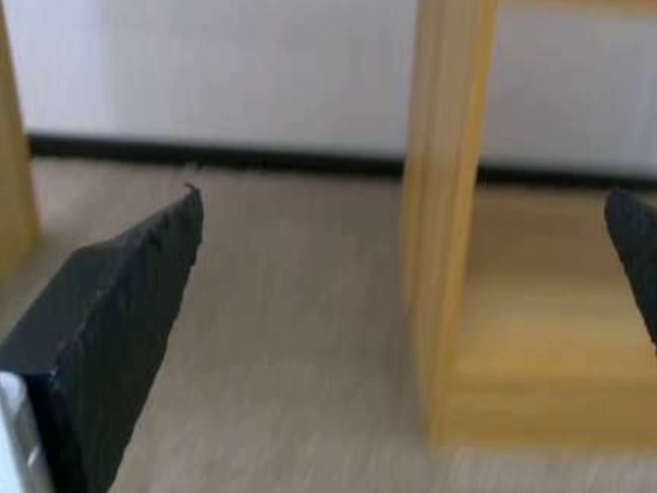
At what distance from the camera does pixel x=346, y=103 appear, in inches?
40.7 in
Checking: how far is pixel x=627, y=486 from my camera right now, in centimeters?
52.5 cm
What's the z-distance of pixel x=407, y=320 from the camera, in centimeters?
73.0 cm
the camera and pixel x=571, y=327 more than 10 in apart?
yes
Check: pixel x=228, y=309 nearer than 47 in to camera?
yes
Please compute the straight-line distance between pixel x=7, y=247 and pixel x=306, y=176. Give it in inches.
21.5 in
